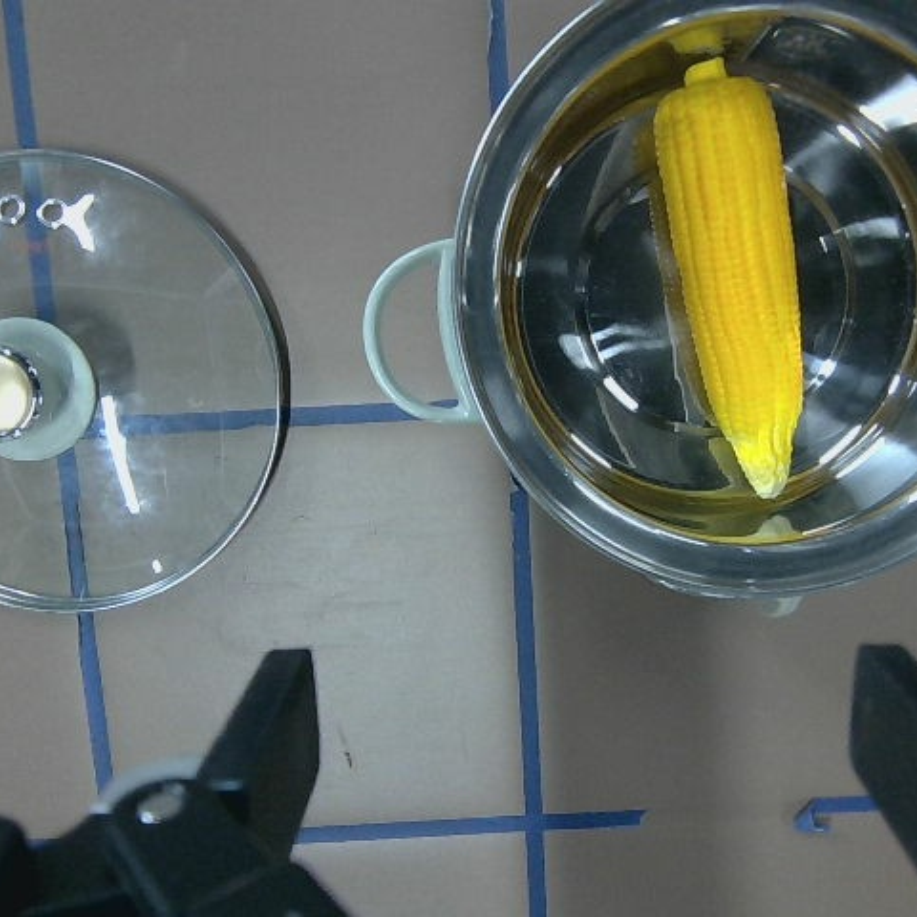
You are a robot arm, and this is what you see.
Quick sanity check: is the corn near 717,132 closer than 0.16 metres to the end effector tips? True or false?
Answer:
False
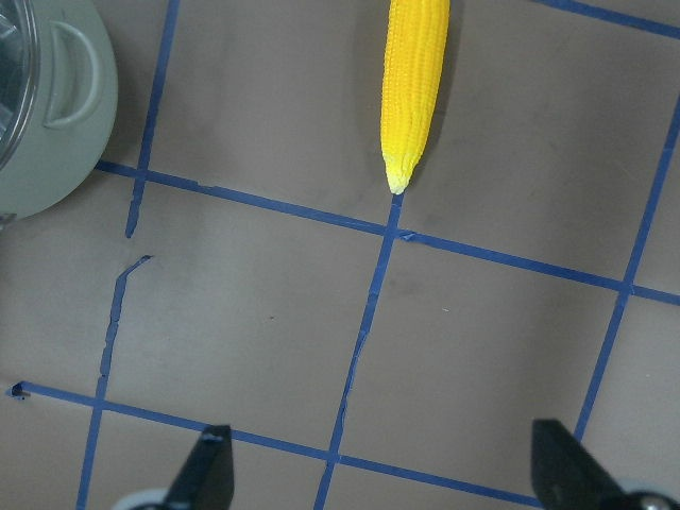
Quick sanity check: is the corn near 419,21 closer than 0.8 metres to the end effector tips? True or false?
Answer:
True
